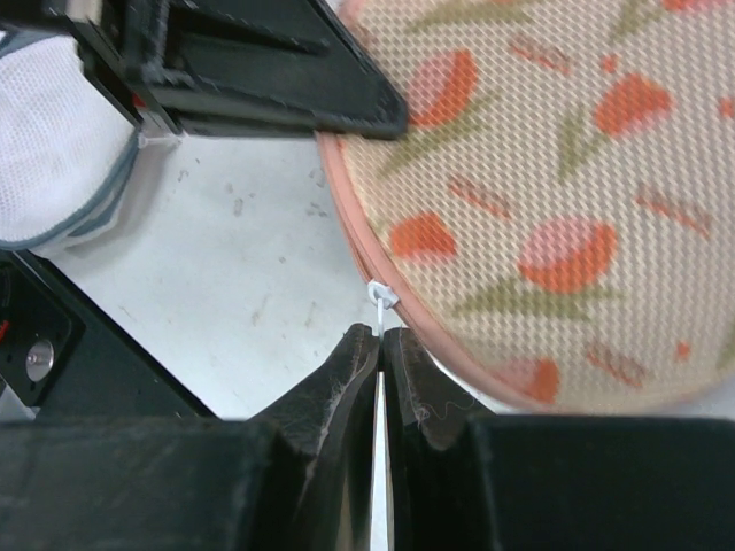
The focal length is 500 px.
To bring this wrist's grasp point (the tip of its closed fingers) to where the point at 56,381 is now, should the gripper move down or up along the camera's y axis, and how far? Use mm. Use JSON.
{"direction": "down", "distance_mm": 57}

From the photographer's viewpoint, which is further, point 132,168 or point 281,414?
point 132,168

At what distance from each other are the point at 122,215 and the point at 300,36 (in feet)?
0.855

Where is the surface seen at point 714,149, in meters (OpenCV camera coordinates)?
(0.097, -0.035, 0.134)

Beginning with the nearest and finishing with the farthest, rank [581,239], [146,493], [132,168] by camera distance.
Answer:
[146,493]
[581,239]
[132,168]

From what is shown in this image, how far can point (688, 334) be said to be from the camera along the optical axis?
5.21 inches

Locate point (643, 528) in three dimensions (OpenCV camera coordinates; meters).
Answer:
(0.016, 0.015, 0.028)

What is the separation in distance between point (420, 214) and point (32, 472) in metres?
0.131

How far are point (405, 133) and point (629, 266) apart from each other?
0.265 feet

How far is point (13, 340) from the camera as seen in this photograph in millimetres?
381

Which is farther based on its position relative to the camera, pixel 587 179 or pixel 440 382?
pixel 587 179

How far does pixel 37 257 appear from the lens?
403 mm

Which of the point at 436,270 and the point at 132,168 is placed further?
the point at 132,168

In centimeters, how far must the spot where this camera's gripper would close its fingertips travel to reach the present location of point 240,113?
8.5

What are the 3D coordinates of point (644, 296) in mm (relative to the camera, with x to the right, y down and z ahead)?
(76, 6, 133)

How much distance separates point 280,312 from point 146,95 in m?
0.146

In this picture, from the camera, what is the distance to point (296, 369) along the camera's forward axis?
0.264 meters

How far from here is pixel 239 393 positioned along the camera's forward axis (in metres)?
0.280

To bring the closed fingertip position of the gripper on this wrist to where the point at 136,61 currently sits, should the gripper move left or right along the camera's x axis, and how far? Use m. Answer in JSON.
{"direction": "left", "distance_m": 0.067}

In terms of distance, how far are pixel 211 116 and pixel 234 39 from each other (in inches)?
1.08

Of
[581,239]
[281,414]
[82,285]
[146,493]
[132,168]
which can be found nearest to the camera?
[146,493]

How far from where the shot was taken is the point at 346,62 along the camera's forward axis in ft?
0.538

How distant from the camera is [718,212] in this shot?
0.432ft

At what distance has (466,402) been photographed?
0.087 meters

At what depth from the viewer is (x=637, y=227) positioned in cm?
13.5

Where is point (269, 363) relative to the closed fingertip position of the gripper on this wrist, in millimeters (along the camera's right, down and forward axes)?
(-57, 30, 125)
